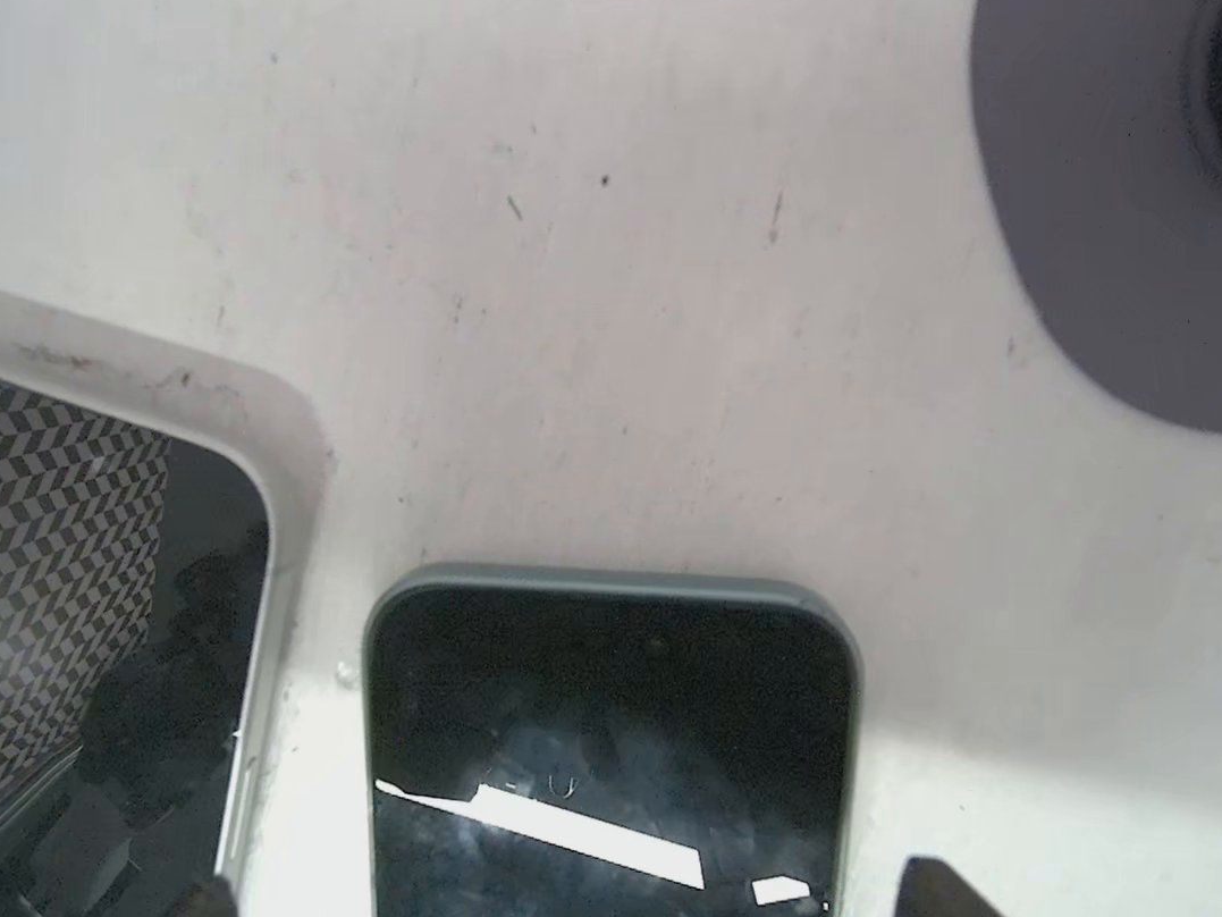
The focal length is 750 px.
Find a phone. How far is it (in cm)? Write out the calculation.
Pixel: (604, 722)
Edge pixels: (373, 851), (840, 851)
Apparent span = 840 - 373 = 467 px
Real span ≈ 7.4 cm
Distance from the camera = focal length · real span / apparent span = 750 · 7.4 / 467 = 11.9 cm
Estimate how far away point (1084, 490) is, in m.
0.107
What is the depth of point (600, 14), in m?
0.103
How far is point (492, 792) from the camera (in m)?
0.121
